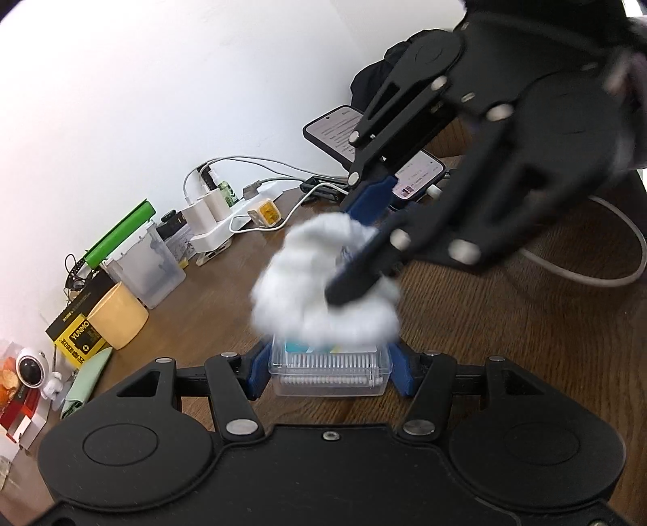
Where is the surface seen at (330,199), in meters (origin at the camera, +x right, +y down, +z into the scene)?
(-0.002, -0.092, 0.415)

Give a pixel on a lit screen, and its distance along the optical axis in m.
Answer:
(334, 130), 0.306 m

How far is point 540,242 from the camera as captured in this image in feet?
0.546

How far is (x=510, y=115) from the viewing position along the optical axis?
7.7 cm

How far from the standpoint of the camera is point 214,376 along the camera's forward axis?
0.292 feet

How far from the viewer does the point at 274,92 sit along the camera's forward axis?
763mm

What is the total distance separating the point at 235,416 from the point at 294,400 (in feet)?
0.370

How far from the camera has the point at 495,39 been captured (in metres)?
0.086

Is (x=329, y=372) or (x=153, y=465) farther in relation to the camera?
(x=329, y=372)

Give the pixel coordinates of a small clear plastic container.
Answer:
[330, 370]

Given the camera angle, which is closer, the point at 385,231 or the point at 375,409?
the point at 385,231

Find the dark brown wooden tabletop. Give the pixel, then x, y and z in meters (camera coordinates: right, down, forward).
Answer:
[465,324], at (0.074, 0.033, 0.153)

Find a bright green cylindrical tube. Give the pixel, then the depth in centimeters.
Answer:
[121,235], 40.6 centimeters

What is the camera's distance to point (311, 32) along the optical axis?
32.06 inches

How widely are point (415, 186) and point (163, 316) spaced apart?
1.265 feet

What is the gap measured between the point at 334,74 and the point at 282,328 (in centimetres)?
104.3

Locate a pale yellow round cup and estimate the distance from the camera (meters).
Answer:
(117, 320), 0.377 meters

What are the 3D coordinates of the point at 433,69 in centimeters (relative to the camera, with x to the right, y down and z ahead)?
(4.5, -8.7, 10.8)

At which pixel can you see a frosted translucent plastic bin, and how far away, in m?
[150,267], 0.441 m

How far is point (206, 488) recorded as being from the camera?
0.037 meters

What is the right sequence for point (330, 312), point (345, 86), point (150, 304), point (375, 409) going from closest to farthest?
point (330, 312)
point (375, 409)
point (150, 304)
point (345, 86)

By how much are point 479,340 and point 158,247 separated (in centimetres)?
48.5

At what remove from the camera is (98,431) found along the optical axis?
0.042m
